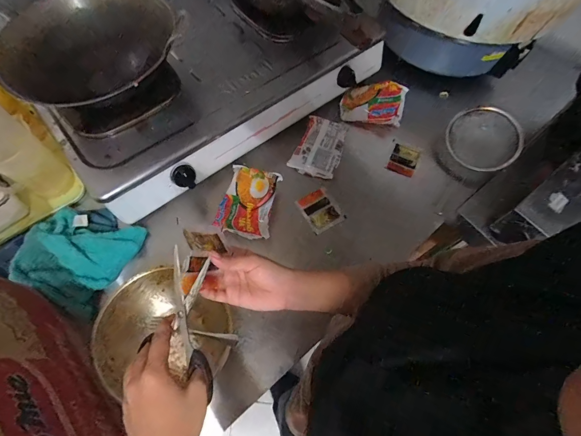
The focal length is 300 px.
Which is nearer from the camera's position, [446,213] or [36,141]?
[36,141]

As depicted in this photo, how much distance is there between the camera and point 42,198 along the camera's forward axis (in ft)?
1.922

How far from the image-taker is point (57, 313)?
1.579 ft

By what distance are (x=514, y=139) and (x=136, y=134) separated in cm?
81.8

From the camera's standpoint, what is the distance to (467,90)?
0.833 metres

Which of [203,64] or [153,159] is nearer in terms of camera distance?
[153,159]

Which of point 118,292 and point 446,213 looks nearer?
point 118,292

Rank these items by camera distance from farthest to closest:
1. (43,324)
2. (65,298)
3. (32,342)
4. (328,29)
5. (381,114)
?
(381,114) → (328,29) → (65,298) → (43,324) → (32,342)

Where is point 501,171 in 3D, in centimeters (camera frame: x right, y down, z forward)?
(45.5, -9.9, 65.6)

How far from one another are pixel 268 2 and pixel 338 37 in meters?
0.178

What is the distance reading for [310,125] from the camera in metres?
0.660

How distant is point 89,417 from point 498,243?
72.2 cm

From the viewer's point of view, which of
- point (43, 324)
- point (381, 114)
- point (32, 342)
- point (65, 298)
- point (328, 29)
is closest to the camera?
point (32, 342)

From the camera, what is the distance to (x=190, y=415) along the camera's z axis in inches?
10.38

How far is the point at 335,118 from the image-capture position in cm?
71.9

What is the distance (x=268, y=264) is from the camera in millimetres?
342

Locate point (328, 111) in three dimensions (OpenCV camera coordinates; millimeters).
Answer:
(90, -248, 712)

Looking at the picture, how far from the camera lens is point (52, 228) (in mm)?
525

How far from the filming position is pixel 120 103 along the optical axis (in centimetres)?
54.8

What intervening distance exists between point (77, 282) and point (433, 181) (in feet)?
2.425

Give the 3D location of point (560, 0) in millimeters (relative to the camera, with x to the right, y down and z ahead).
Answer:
(474, -382, 534)

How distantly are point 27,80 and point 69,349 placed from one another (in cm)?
44.8

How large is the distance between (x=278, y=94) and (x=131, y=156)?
29.9 cm
